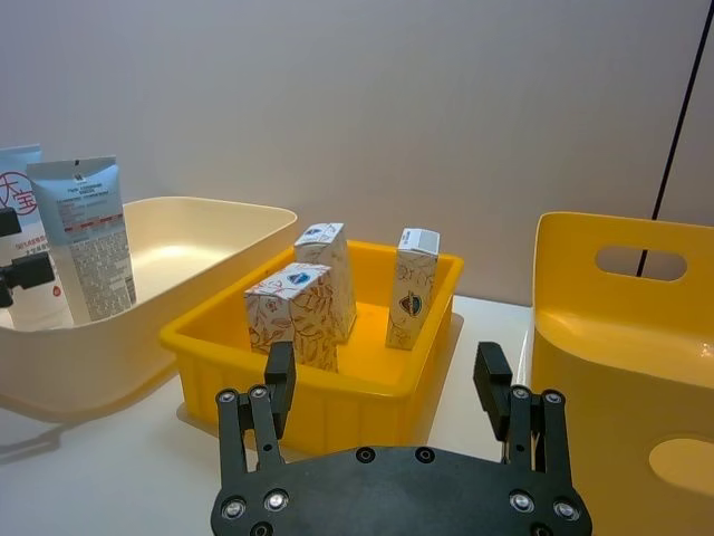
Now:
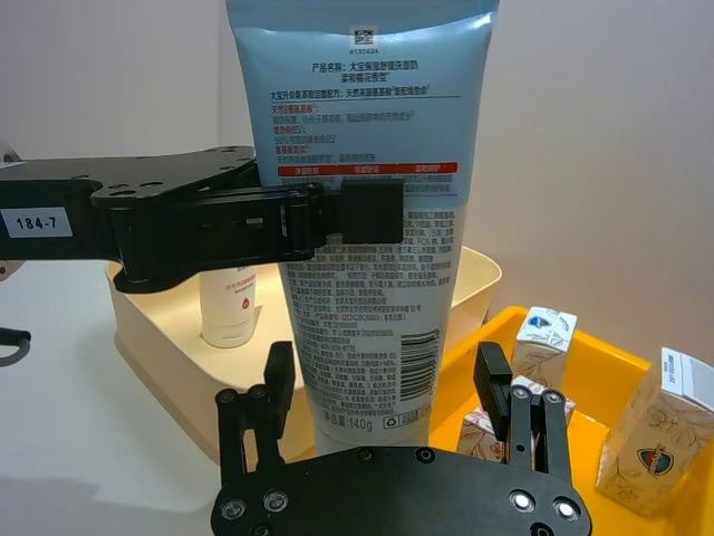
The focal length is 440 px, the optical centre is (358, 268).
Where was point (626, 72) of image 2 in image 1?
[340, 35]
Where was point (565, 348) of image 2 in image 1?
[330, 241]
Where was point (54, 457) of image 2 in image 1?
out of view
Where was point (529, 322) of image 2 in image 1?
[306, 233]
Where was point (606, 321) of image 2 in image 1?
[384, 234]
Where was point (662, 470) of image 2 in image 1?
[417, 310]
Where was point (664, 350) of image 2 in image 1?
[405, 229]
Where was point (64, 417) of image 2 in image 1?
out of view
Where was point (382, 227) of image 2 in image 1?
moved
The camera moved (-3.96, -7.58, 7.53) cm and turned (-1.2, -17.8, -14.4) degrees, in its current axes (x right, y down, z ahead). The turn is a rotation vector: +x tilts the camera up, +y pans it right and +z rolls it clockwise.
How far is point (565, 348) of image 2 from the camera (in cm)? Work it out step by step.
Same point in image 1: (330, 241)
Lens distortion: small
With the camera's turn undone = (330, 241) rotated by (1.2, 17.8, 14.4) degrees = (477, 242)
Shift in y = 242 - 348 = -106 px
Pixels from centre = 242 - 268 = -26 px
Depth = (focal length · move down - pixels from centre · move ahead) / shift = (440 · (-7.58) - (-26) · 7.53) / (-106) = (-3335.2 - (-195.78)) / (-106) = -3139.42 / (-106) = 29.6 cm
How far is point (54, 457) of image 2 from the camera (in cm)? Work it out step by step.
Same point in image 1: out of view, so can't triangulate
Estimated depth ≈ 29.0 cm
